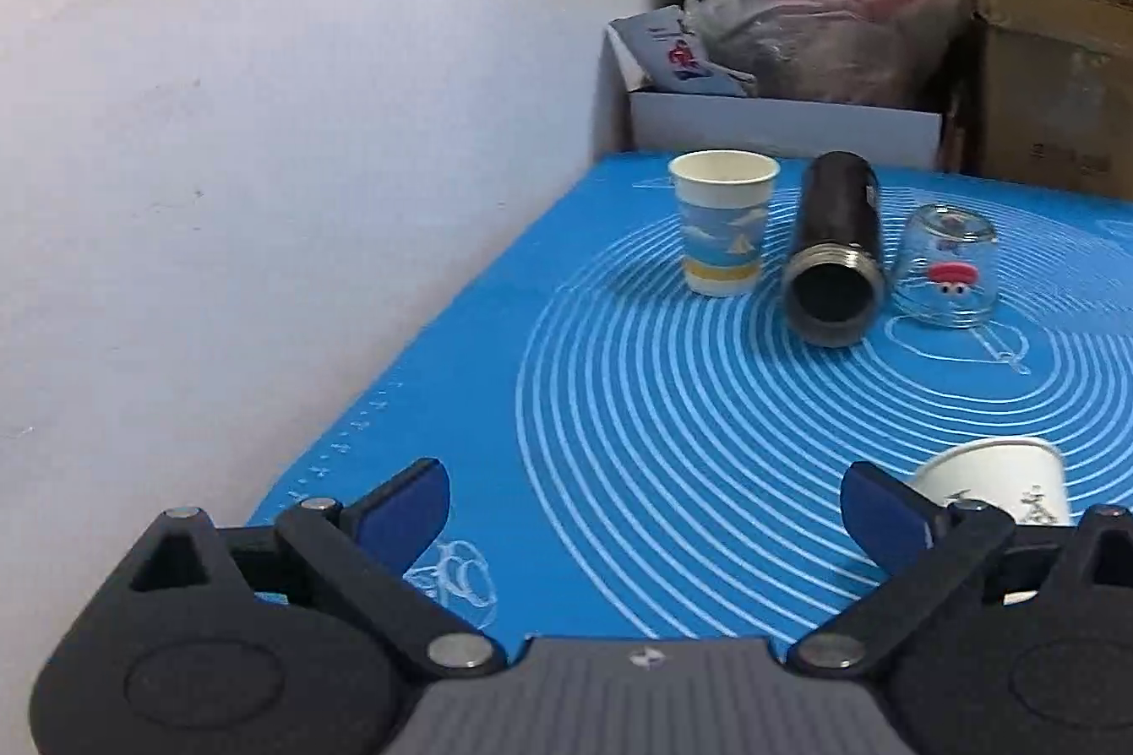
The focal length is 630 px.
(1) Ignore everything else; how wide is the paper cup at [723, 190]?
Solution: Roughly 2 inches
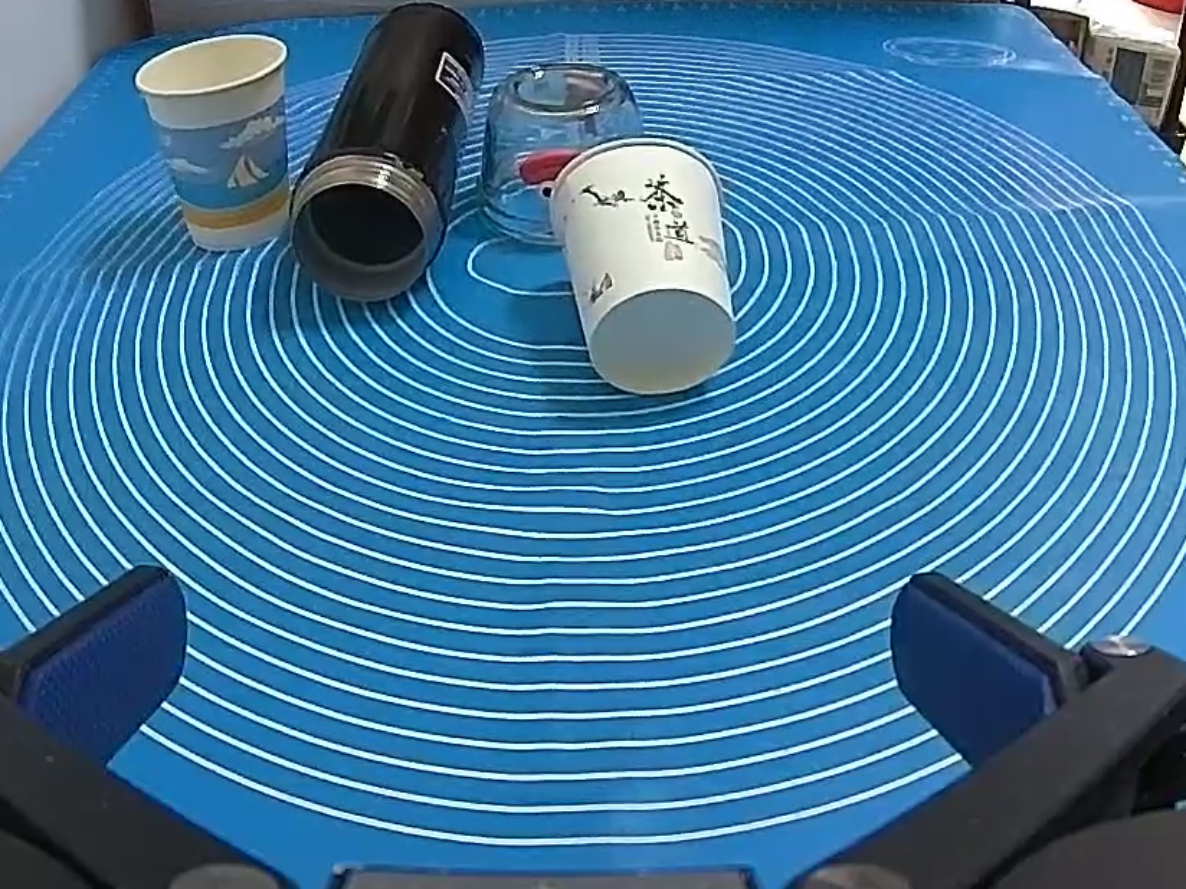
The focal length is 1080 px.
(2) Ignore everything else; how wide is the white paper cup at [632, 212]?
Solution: Roughly 2 inches
